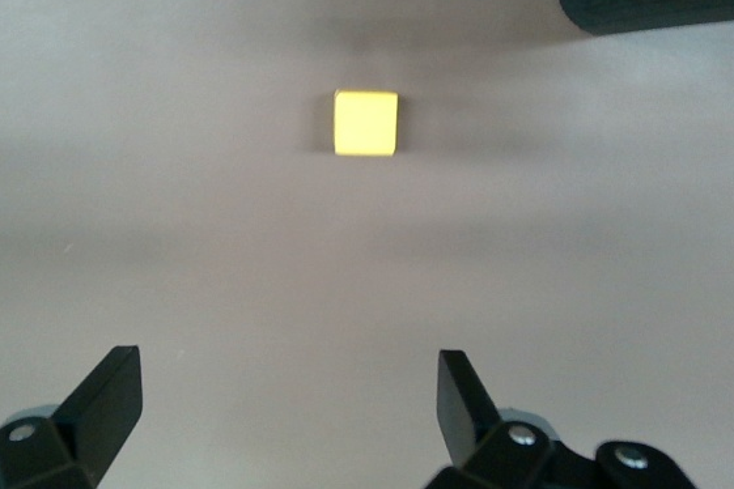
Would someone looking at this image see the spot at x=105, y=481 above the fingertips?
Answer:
no
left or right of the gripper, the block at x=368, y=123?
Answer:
right
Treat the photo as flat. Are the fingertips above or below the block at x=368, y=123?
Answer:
below
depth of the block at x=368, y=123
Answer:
16 in
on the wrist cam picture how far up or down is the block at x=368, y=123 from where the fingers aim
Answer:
up by 3 in
